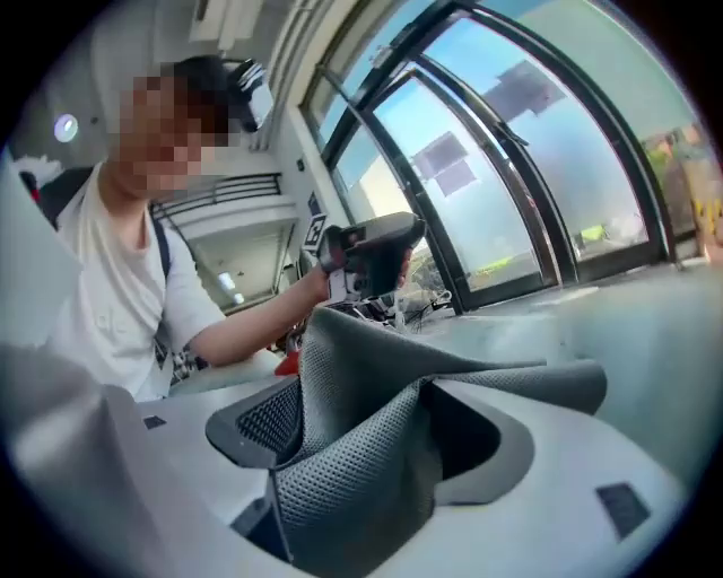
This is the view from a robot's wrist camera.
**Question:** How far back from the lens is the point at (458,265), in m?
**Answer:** 1.304 metres.

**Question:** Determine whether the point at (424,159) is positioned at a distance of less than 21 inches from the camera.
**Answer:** No.

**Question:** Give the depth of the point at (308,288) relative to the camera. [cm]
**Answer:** 27.2 centimetres.

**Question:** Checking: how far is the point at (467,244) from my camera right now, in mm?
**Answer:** 1225 millimetres.

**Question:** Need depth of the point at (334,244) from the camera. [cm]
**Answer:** 23.2 centimetres.

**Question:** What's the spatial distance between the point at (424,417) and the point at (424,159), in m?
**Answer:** 1.751 metres.

